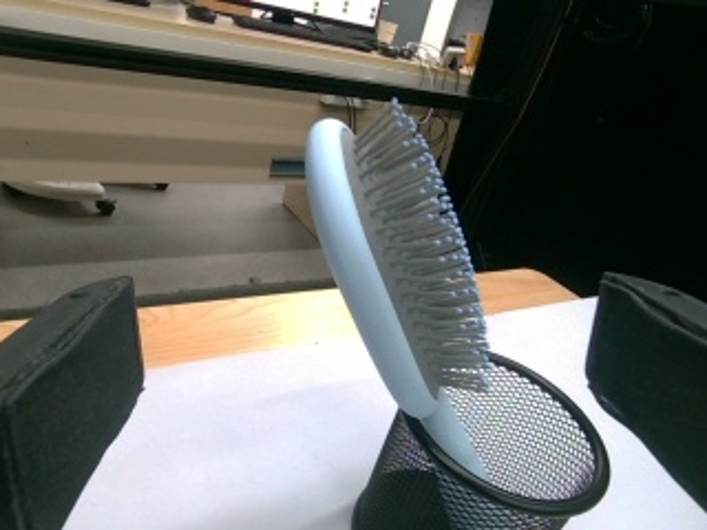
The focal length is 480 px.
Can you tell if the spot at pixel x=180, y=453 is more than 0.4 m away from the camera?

no

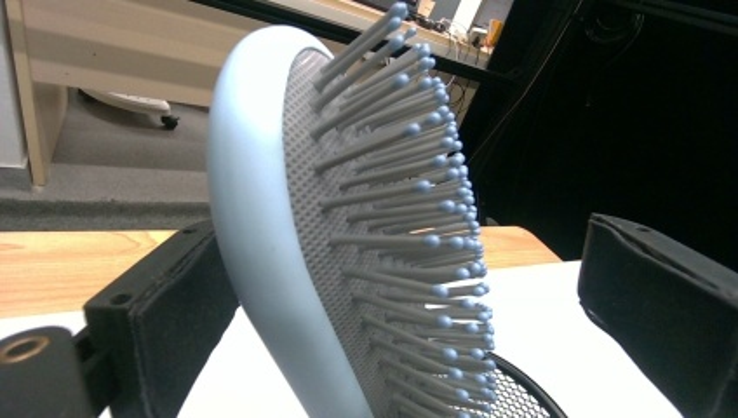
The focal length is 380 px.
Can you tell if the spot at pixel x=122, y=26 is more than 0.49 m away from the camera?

yes

